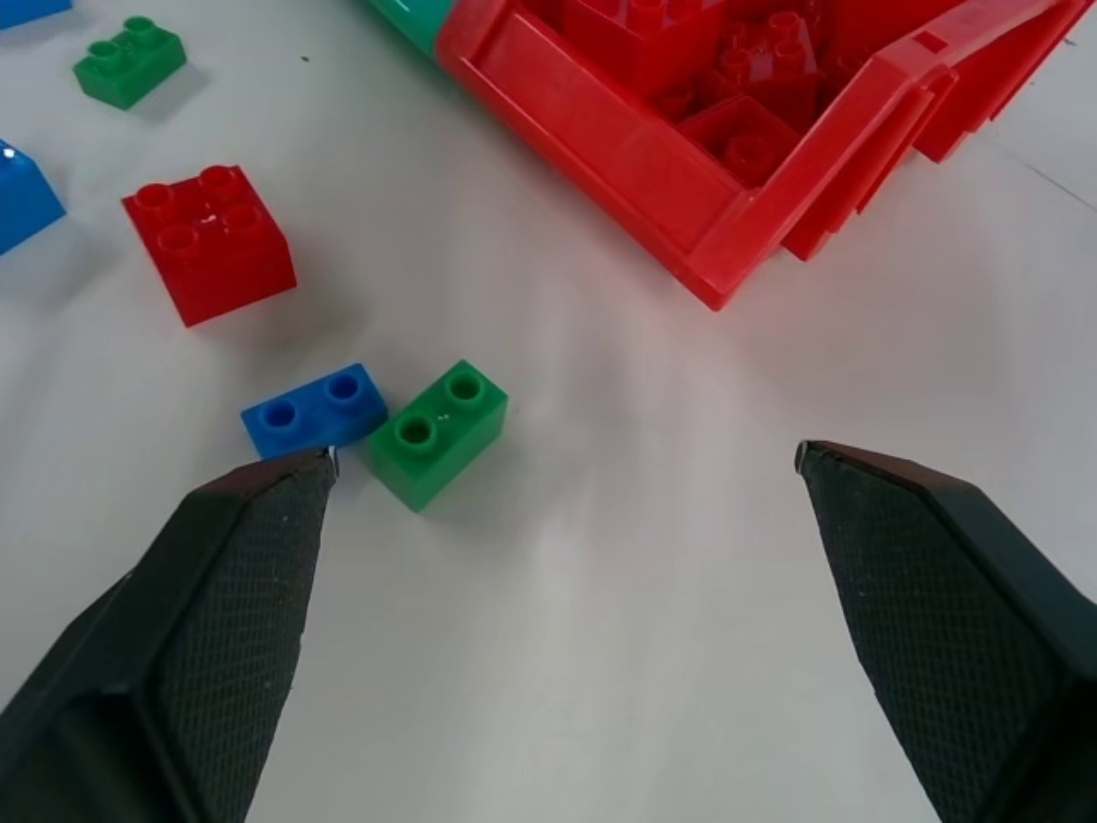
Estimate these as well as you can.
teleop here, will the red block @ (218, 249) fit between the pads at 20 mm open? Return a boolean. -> False
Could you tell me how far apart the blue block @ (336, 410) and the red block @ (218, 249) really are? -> ~60 mm.
